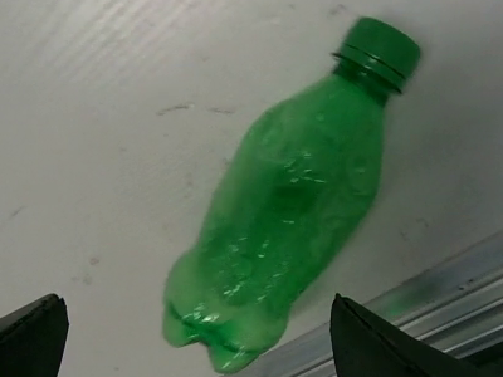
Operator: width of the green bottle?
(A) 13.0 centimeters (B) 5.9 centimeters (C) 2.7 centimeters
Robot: (B) 5.9 centimeters
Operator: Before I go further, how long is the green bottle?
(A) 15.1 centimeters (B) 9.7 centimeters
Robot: (A) 15.1 centimeters
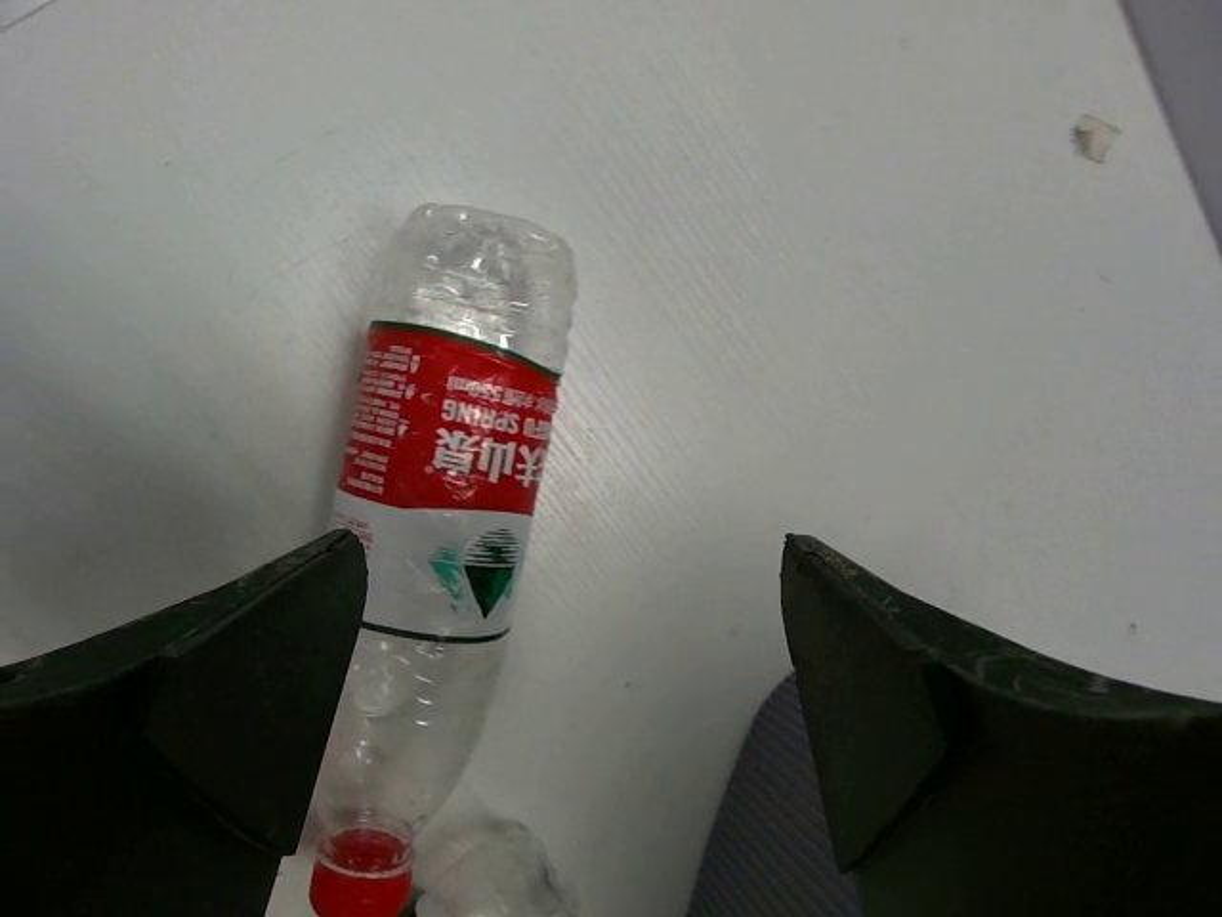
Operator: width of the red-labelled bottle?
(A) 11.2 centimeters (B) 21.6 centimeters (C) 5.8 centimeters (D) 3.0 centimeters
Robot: (C) 5.8 centimeters
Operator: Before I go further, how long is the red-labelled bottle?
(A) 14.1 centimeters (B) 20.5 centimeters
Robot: (B) 20.5 centimeters
